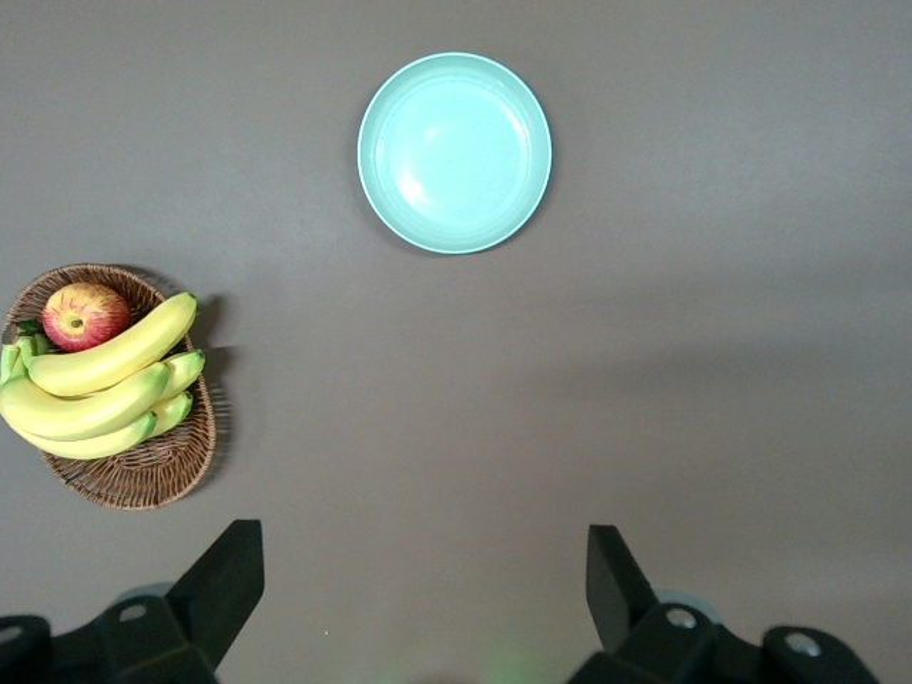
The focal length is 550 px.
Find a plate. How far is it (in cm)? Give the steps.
Location: (453, 138)
Endpoints: (454, 53), (454, 252)
Size in pixels = 252 − 53 = 199 px
Physical size ≈ 19.7 cm
Depth = focal length × physical size / size in pixels = 550 × 19.7 / 199 = 54.4 cm
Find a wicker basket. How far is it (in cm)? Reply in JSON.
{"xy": [150, 476], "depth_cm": 63.3}
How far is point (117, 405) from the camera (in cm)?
53.3
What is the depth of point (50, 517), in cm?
65.6
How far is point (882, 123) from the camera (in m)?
0.59
